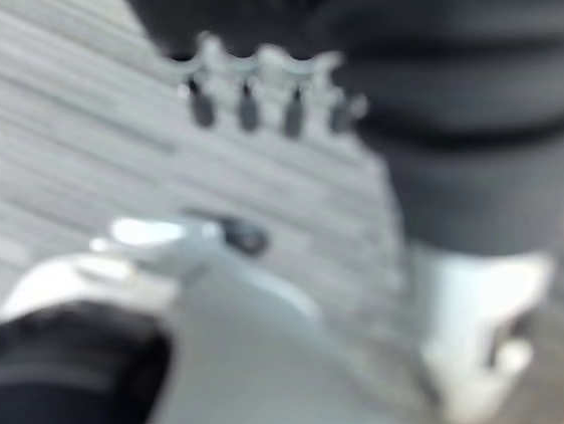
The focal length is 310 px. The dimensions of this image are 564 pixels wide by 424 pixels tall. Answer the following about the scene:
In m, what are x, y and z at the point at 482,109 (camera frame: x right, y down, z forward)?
(0.055, -0.028, 0.086)

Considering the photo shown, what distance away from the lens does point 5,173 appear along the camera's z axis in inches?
22.94

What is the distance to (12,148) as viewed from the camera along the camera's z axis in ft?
1.904

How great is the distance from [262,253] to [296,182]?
16.0 cm

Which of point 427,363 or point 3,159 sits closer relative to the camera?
point 427,363

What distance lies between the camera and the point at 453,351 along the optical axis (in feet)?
0.567

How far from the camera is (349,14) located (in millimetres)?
86

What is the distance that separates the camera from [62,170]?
593mm

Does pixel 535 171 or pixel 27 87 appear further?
pixel 27 87

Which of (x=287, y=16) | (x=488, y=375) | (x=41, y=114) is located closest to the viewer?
(x=287, y=16)

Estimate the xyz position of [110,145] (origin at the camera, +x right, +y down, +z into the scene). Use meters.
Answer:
(-0.310, -0.120, 0.587)

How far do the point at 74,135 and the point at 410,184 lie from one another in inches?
25.04

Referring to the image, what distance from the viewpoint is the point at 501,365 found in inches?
7.00

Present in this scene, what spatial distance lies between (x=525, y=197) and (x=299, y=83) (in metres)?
0.109

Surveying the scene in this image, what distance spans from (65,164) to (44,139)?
52 millimetres

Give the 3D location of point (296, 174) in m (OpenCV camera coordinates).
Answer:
(0.029, -0.075, 0.632)

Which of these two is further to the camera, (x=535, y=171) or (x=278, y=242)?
(x=278, y=242)

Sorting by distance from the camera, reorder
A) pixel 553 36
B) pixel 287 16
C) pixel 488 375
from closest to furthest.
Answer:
pixel 553 36
pixel 287 16
pixel 488 375

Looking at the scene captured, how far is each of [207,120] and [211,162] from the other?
0.445 metres

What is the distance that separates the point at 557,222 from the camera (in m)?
0.114

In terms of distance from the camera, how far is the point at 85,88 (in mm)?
579

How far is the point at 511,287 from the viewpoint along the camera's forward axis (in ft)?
0.443

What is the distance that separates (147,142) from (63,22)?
243 mm
